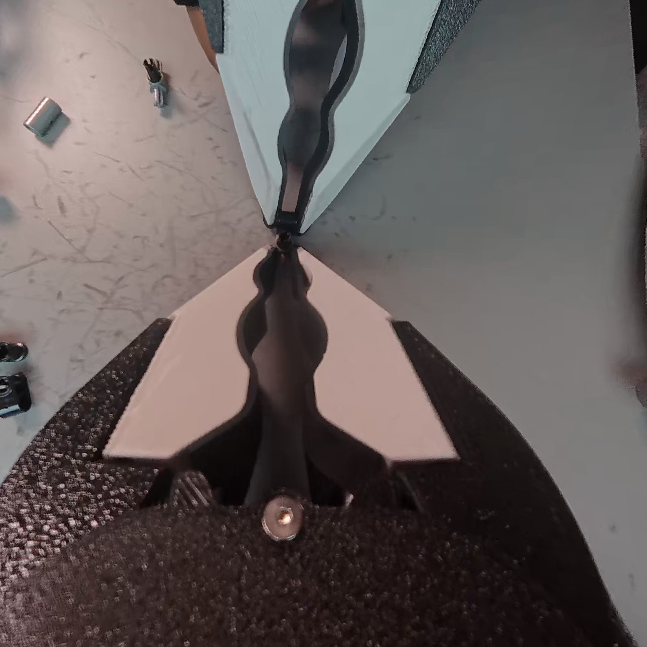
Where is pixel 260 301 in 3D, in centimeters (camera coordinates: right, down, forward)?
(-1.9, -0.7, 10.2)

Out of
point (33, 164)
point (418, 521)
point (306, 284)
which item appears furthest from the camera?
point (33, 164)

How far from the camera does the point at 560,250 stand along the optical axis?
0.167 m

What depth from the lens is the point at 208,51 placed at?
0.123 metres

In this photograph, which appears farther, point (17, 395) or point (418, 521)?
point (17, 395)

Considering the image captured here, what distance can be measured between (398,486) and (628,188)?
0.191 metres

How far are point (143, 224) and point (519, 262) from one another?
16.5 cm

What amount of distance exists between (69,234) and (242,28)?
4.26 inches

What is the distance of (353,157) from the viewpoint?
126 millimetres

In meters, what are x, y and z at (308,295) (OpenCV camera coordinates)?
(-0.005, -0.009, 0.106)

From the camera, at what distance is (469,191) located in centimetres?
16.6

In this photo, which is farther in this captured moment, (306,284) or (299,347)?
(299,347)

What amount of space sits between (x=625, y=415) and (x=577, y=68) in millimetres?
164

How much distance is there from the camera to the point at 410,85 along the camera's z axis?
0.112 metres

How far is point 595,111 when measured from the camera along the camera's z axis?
0.584 feet

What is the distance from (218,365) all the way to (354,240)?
0.096m

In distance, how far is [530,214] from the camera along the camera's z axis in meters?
0.168

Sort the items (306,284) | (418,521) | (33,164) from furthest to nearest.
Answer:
(33,164) → (306,284) → (418,521)

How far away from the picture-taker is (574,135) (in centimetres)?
17.5

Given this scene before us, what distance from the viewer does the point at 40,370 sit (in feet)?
0.439

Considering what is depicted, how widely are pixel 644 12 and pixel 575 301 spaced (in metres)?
0.200

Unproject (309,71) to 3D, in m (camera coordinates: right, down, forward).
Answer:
(-0.007, -0.123, 0.163)

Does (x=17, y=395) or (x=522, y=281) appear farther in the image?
(x=522, y=281)
